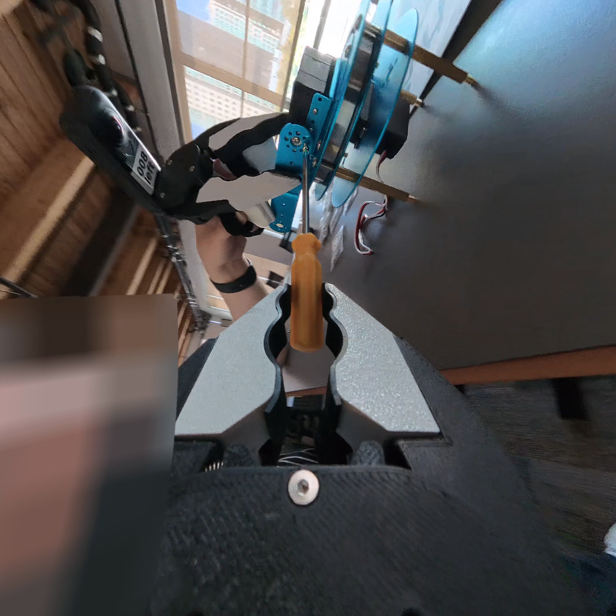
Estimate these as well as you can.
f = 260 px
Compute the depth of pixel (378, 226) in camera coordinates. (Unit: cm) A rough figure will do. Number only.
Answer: 24
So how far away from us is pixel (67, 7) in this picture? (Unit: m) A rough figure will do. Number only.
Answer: 2.37
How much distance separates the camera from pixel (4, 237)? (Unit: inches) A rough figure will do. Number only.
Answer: 87
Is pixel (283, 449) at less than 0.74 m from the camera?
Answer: yes
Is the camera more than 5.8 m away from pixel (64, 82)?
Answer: no
